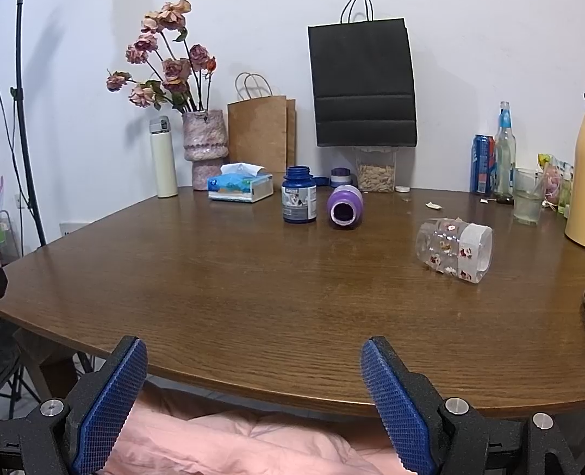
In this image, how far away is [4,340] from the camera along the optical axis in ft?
2.506

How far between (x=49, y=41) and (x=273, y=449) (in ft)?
5.523

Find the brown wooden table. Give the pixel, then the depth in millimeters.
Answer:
(260,304), 342 millimeters

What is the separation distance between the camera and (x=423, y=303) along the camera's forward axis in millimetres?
329

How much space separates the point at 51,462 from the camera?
0.145 feet

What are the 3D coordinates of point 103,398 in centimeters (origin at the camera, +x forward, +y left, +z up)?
(6.9, 4.8, -4.2)

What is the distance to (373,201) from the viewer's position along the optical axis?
73.8 cm

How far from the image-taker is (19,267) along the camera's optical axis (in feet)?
1.454

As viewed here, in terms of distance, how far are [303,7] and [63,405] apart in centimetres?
101.4

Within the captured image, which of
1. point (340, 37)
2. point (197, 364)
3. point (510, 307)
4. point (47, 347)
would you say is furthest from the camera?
point (340, 37)

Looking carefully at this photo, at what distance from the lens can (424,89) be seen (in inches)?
31.45

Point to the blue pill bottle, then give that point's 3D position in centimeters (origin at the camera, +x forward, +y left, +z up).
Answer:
(299, 196), at (58.1, -1.2, 7.1)

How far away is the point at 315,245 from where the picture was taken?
49.7 cm

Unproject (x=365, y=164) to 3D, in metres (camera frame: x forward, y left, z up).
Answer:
(0.825, -0.188, 0.184)

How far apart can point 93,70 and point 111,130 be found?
273mm

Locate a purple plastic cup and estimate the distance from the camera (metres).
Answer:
[345,206], 0.553 metres

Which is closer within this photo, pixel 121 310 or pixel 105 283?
pixel 121 310

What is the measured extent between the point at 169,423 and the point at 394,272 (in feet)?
0.999

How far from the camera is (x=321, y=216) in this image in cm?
64.4

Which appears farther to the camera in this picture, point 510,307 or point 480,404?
point 510,307

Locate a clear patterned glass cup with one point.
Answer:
(455, 250)
